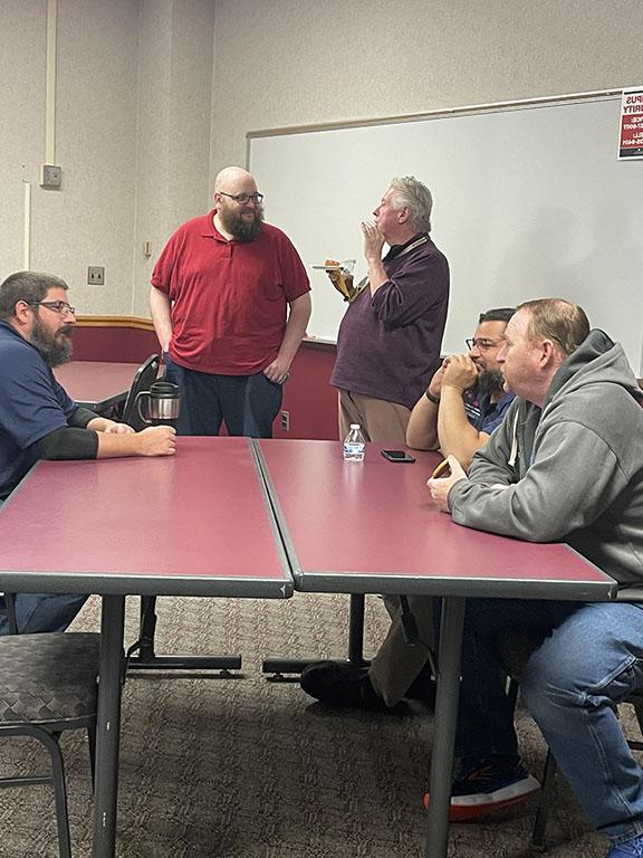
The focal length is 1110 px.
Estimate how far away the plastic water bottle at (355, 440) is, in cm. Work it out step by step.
Edge pixels: (355, 423), (353, 462)
True span across the view ≈ 10.7 cm
Span in pixels = sqrt((355 - 353)^2 + (462 - 423)^2) = 39 px
Distance from the camera = focal length * true span / span in pixels = 1110 * 10.7 / 39 = 304.5 cm
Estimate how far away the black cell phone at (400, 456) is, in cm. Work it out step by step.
Edge pixels: (382, 455), (414, 458)
True span across the view ≈ 9.3 cm
Span in pixels = sqrt((414 - 382)^2 + (458 - 455)^2) = 32 px
Distance from the camera = focal length * true span / span in pixels = 1110 * 9.3 / 32 = 322.6 cm
